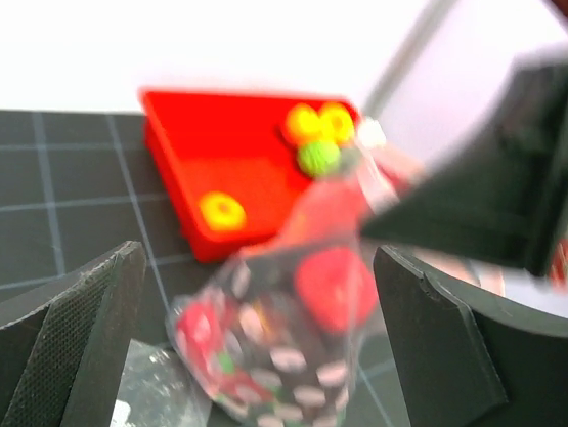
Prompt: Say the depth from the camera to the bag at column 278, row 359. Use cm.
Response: Somewhere near 33.5 centimeters.

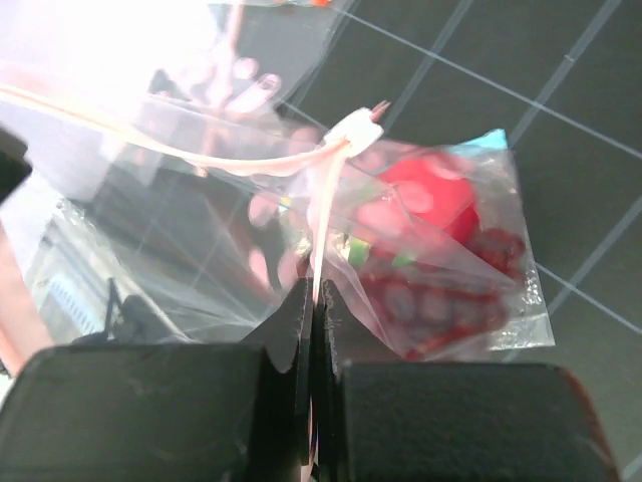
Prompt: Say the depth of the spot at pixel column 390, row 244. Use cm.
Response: Somewhere near 33.0 centimeters.

